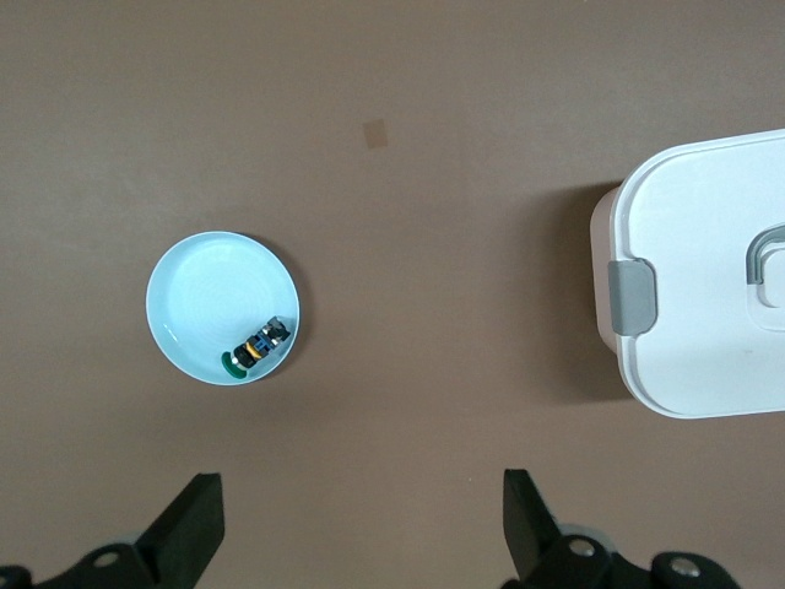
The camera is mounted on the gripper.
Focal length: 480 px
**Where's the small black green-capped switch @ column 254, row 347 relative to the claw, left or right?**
Left.

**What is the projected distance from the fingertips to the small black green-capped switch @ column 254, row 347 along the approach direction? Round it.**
Roughly 15in.

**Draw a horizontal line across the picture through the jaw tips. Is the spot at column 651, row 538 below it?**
Yes.

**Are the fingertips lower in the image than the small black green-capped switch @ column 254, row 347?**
Yes.

